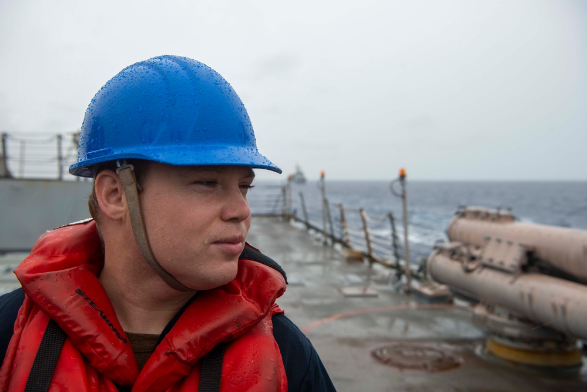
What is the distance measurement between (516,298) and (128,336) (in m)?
5.26

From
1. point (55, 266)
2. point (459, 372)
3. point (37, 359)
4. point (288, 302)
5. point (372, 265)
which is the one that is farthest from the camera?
point (372, 265)

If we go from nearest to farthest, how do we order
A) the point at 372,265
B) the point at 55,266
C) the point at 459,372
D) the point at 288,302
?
the point at 55,266, the point at 459,372, the point at 288,302, the point at 372,265

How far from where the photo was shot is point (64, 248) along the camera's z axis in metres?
1.65

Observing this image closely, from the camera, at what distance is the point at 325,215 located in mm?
14203

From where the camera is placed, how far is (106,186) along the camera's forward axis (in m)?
1.49

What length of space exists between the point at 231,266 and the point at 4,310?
2.80ft

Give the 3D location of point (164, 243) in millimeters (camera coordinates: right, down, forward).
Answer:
(-397, 147, 1389)

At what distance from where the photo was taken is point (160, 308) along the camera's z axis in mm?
1561

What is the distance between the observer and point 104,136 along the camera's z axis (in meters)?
1.49

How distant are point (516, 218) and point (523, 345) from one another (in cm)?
208

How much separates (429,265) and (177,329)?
680 centimetres

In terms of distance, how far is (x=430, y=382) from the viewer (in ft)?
16.0

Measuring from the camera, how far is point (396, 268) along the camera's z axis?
10.5m

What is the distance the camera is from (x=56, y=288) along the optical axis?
1426mm

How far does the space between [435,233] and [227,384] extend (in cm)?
2632

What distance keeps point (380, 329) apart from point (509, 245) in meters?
2.14

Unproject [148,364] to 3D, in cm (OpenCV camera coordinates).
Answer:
(-43, 50, 133)

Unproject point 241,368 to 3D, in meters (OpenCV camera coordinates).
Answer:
(-0.16, 0.52, 1.35)

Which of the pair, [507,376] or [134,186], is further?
[507,376]

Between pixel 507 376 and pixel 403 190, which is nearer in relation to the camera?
pixel 507 376

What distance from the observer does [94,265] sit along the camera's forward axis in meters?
1.73

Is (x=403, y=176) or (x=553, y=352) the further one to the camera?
(x=403, y=176)
